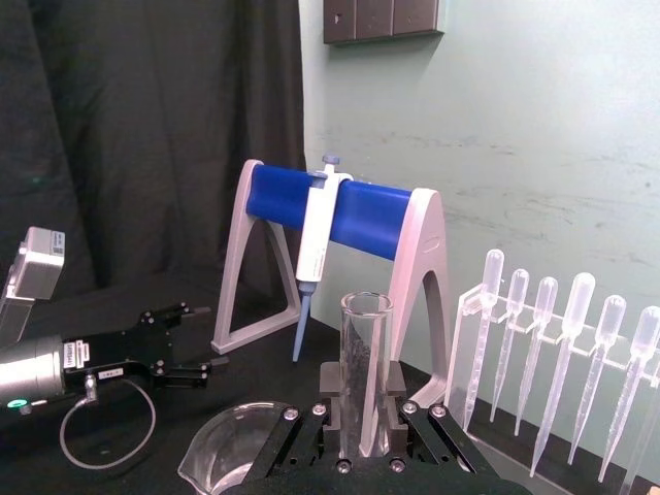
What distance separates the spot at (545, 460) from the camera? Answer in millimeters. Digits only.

421

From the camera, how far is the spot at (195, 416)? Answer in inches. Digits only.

18.9

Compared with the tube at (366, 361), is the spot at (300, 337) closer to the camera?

no

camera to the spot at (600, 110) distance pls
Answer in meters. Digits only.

0.589

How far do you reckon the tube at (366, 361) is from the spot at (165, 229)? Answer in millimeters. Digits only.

784

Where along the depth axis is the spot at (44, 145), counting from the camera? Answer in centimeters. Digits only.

64.5

